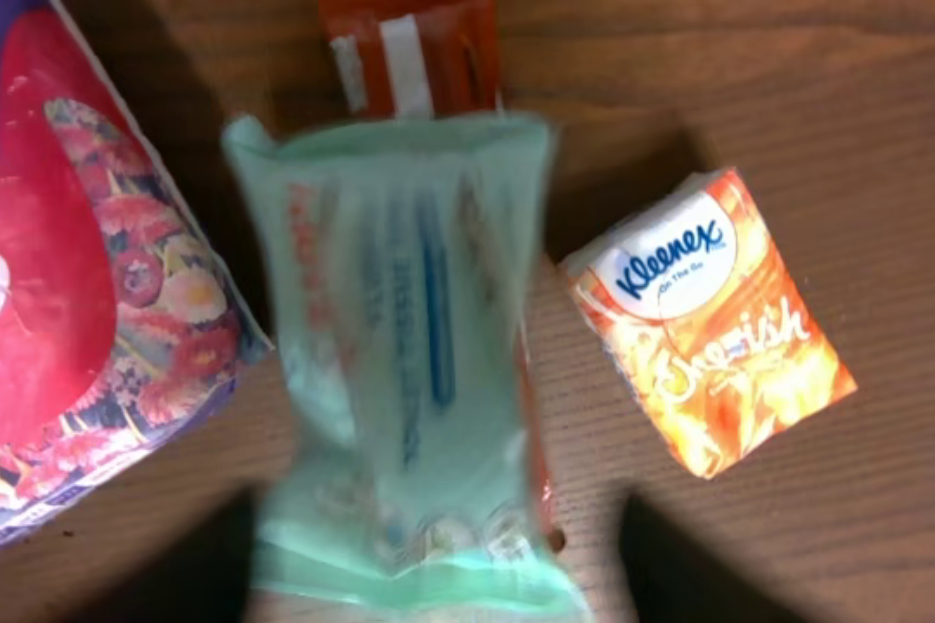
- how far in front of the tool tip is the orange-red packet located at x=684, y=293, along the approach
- 63 mm.
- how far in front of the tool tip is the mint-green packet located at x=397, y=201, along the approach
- 54 mm.
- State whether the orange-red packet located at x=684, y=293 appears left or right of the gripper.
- Right.
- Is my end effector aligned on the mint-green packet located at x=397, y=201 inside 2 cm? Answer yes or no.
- No.
